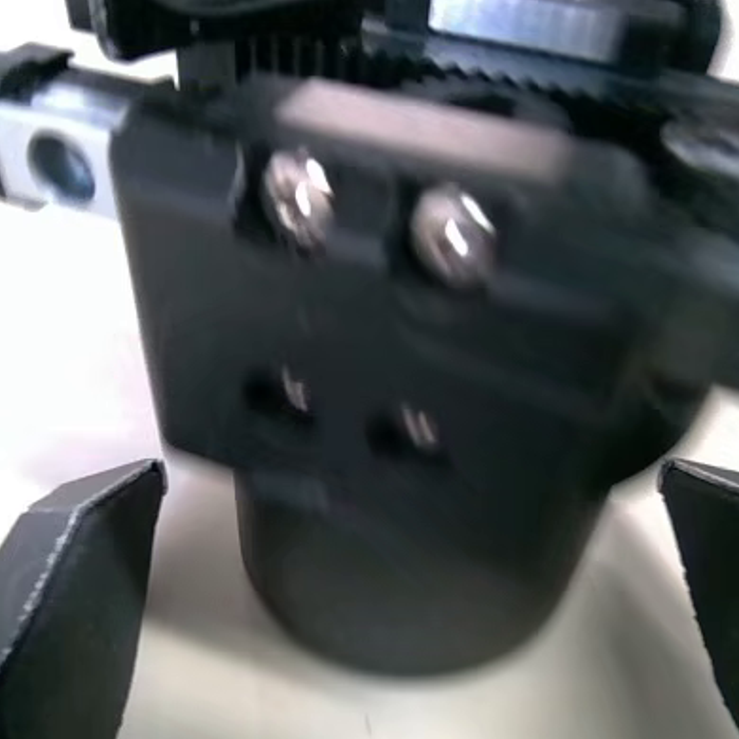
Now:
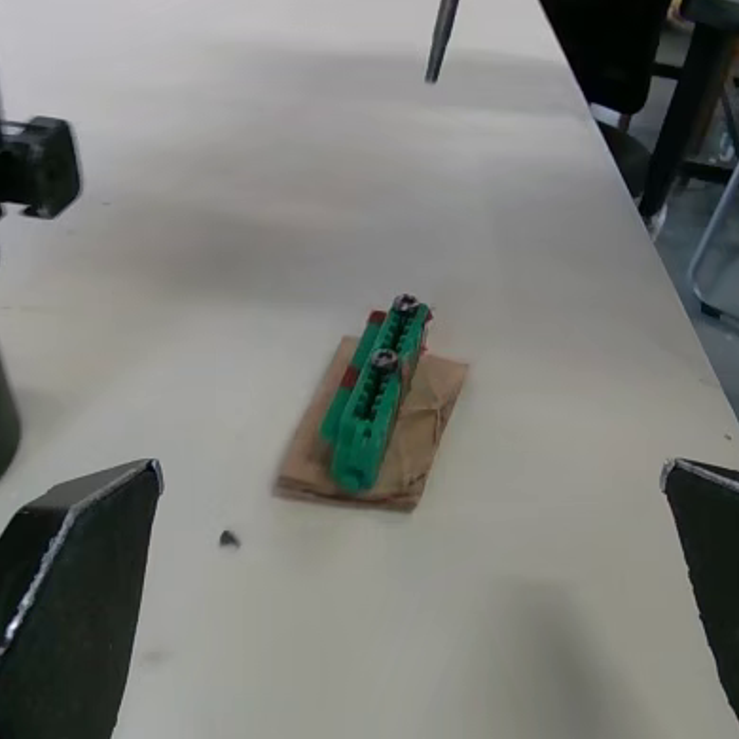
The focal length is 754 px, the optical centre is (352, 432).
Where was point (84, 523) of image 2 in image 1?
on the gripper
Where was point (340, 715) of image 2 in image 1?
out of view
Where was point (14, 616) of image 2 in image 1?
on the gripper
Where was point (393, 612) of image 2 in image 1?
out of view
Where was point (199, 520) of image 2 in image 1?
out of view
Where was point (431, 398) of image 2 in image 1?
out of view
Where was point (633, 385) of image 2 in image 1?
out of view
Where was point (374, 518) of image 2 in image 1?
out of view
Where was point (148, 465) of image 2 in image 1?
on the gripper
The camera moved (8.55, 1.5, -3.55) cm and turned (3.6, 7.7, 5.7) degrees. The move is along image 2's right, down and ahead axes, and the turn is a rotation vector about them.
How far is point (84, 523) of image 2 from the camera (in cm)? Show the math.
Same point in image 1: it moves with the camera, so can't triangulate
Depth by eye ≈ 7.6 cm
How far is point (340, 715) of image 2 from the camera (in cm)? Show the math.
Same point in image 1: out of view, so can't triangulate
Depth by eye ≈ 11.0 cm
